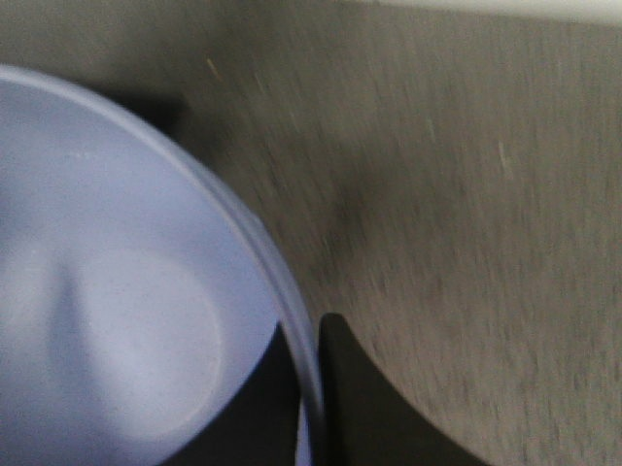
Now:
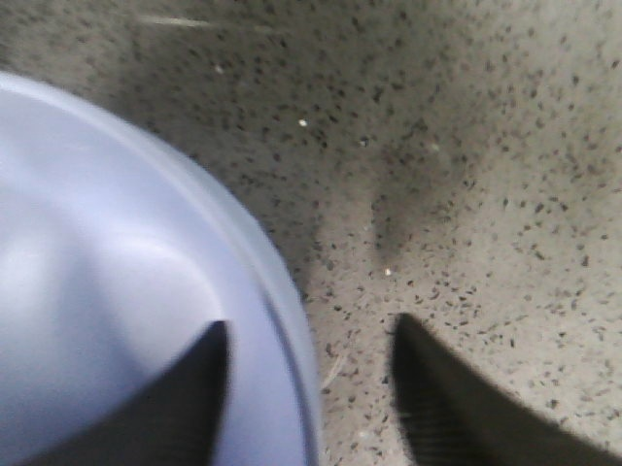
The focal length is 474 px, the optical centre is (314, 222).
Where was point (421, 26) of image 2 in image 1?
[447, 236]
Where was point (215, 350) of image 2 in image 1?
on the gripper
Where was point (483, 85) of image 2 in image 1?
[481, 270]
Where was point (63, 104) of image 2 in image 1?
moved
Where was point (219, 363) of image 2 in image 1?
on the gripper
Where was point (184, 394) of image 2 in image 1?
on the gripper
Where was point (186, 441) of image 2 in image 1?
on the gripper
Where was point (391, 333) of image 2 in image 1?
on the gripper
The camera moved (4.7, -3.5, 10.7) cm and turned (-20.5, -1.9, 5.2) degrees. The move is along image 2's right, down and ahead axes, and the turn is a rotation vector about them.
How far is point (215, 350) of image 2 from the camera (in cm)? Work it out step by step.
In image 1: it moves with the camera, so can't triangulate
Depth by eye ≈ 9.6 cm
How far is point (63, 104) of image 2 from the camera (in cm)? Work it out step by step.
In image 1: it moved, so can't triangulate
Depth by eye ≈ 8.8 cm
